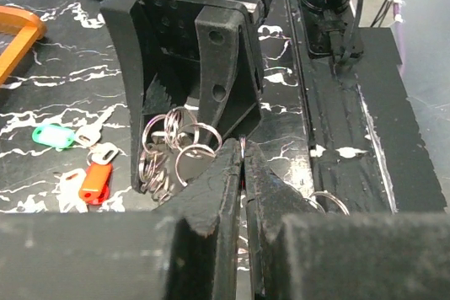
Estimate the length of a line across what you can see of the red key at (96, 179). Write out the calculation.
True size ≈ 3.9 cm
Edge pixels: (88, 202), (102, 165)
Apparent size = sqrt((102 - 88)^2 + (202 - 165)^2) = 40 px
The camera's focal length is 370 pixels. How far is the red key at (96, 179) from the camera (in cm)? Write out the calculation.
Distance from the camera = focal length * true size / apparent size = 370 * 3.9 / 40 = 36.1 cm
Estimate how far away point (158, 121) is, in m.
0.225
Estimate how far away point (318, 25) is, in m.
0.474
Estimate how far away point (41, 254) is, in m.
0.031
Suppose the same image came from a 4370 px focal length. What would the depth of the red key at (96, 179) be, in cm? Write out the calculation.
Distance from the camera = focal length * true size / apparent size = 4370 * 3.9 / 40 = 426.1 cm
